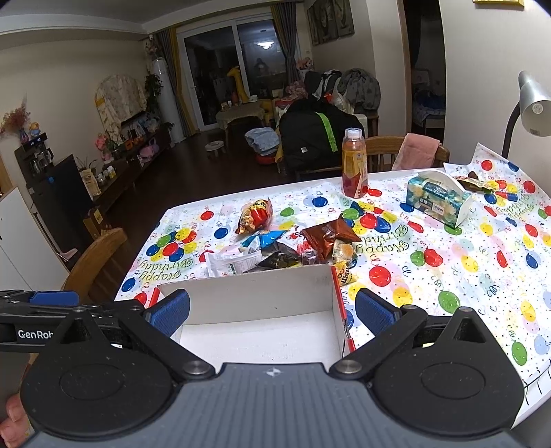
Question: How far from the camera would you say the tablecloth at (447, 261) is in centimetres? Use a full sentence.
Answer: In camera coordinates, the tablecloth at (447, 261) has a depth of 43 cm.

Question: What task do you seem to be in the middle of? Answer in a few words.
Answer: Packing snacks into a bin

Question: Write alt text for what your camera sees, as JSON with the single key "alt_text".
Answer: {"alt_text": "A black gripper in front of an empty white bin on a table with a colourful polka-dot cloth, with snack packets, a bottle and a teal and white box behind it, in a cluttered room."}

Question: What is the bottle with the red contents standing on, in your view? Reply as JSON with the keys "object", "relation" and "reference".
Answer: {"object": "bottle", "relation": "on", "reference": "table covered with a dotted cloth"}

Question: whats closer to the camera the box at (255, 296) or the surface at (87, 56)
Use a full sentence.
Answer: The nearer to the camera, of the box at (255, 296) and the surface at (87, 56), is the box at (255, 296).

